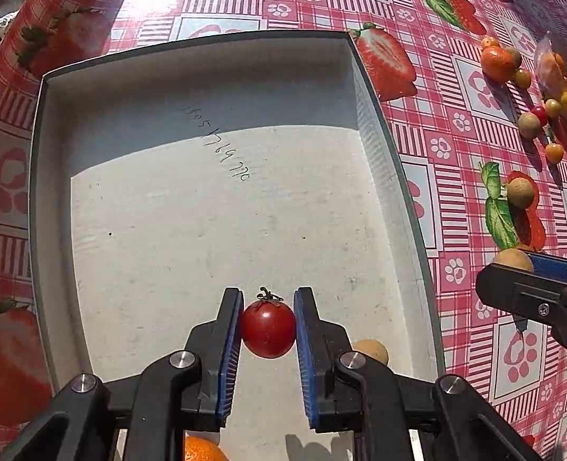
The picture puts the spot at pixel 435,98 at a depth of twenty-four centimetres.
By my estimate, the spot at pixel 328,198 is twenty centimetres from the camera.
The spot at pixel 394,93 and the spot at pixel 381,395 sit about twenty-three centimetres from each other.
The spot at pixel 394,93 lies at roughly twenty-three centimetres from the camera.
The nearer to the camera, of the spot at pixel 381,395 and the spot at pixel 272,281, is the spot at pixel 381,395.
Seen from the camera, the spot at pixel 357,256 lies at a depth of twenty centimetres.
